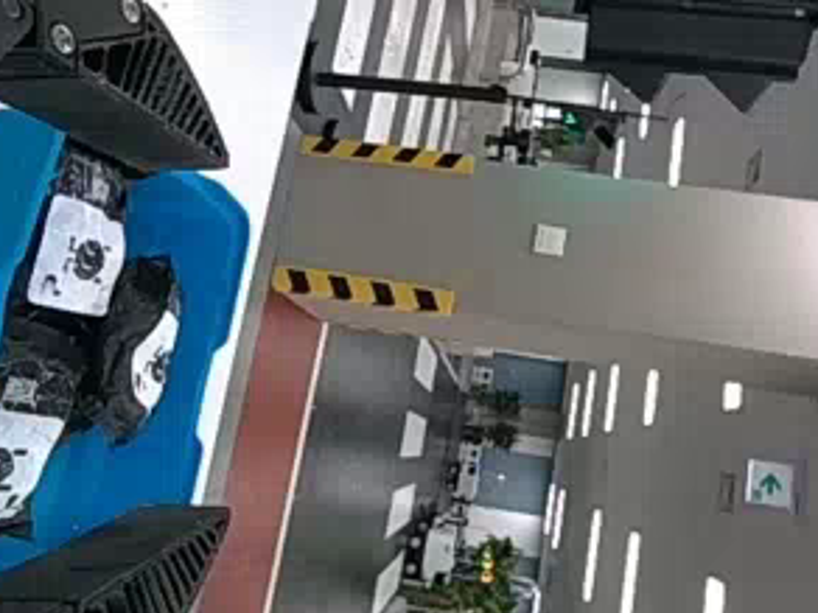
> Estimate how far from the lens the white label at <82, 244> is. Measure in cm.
36.9 cm
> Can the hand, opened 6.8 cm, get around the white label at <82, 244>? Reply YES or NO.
YES
